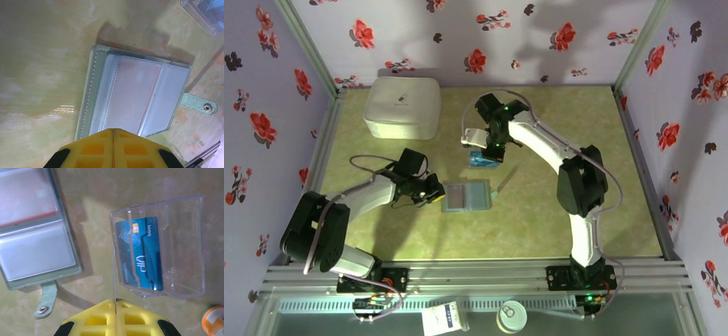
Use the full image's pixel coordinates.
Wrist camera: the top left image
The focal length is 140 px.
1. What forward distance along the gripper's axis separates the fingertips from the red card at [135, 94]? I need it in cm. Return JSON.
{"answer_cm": 4.1}
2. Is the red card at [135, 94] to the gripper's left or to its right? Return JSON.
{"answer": "right"}
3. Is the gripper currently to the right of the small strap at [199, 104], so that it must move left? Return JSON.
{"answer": false}
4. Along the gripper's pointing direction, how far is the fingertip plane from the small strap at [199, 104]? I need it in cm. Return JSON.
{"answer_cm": 9.7}
